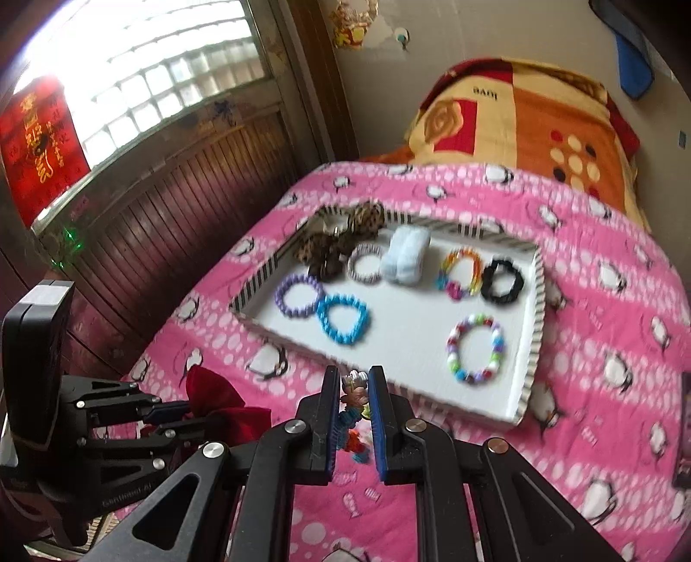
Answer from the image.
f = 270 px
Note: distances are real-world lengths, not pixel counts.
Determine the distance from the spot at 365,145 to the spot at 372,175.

About 38.9 centimeters apart.

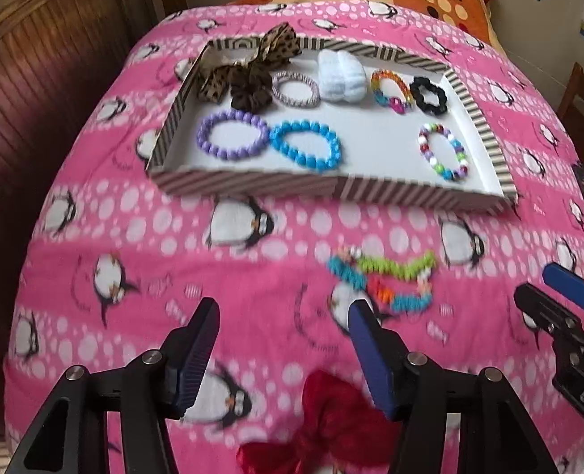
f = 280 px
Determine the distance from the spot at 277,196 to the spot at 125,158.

About 16.1 centimeters apart.

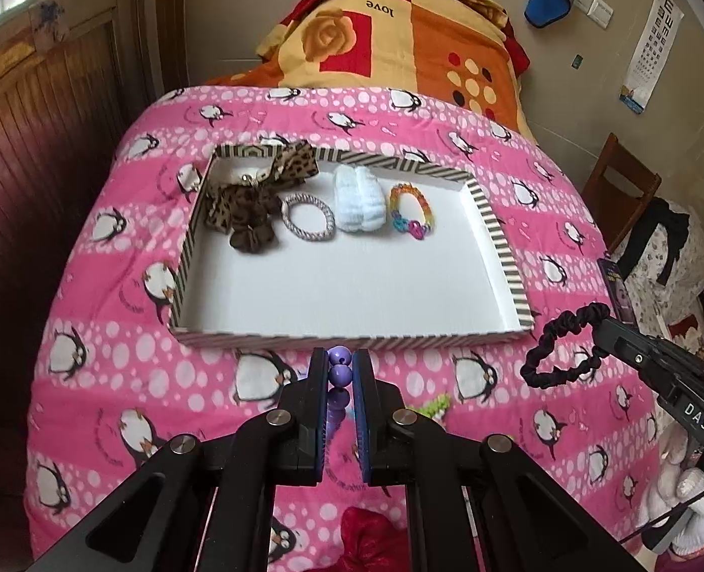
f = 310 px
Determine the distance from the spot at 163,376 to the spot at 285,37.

About 60.8 centimeters apart.

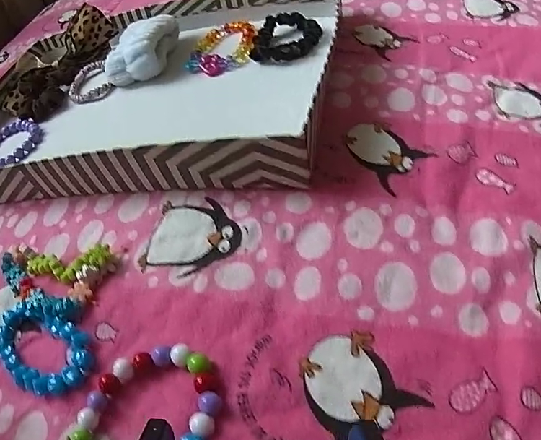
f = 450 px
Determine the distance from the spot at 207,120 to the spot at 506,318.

About 21.7 centimeters apart.

